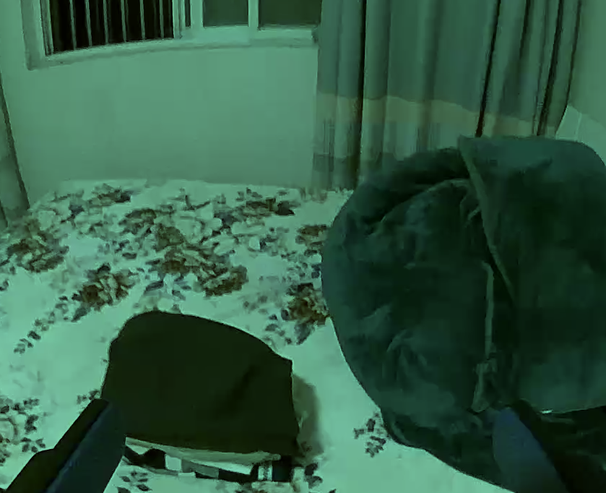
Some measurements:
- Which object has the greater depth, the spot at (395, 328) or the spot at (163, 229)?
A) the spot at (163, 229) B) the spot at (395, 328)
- A
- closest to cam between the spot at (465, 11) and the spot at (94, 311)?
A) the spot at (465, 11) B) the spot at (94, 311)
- B
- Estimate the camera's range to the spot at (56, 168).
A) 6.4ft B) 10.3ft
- A
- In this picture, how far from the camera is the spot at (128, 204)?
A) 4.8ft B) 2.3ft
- A
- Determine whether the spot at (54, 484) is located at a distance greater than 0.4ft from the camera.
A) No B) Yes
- A
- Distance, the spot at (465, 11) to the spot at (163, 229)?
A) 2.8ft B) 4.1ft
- B
